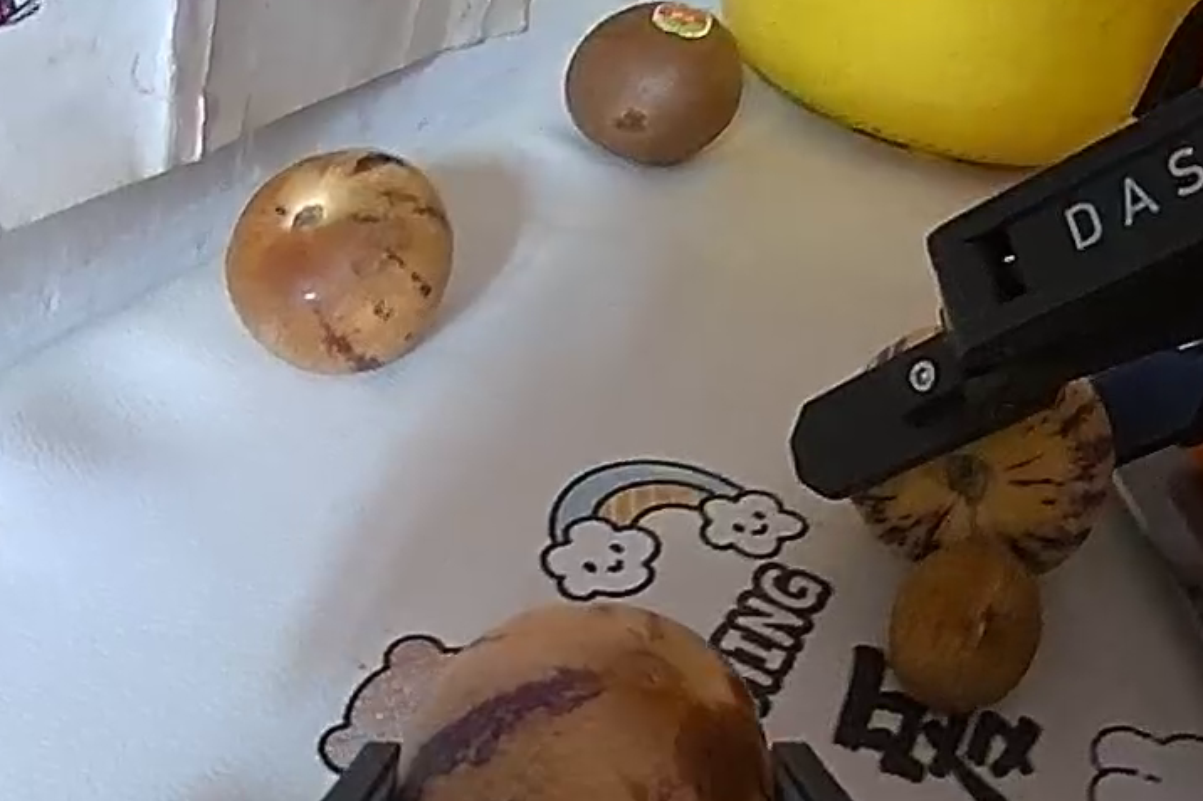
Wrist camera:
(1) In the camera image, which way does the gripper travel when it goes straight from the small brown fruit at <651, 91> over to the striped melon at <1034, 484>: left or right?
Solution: right
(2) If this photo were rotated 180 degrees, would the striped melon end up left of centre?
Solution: yes
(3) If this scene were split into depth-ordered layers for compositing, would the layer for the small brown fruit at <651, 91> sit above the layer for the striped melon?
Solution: no
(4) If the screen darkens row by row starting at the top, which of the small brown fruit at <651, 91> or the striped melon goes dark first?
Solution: the small brown fruit
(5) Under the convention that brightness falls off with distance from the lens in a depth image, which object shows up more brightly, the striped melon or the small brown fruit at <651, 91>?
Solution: the striped melon
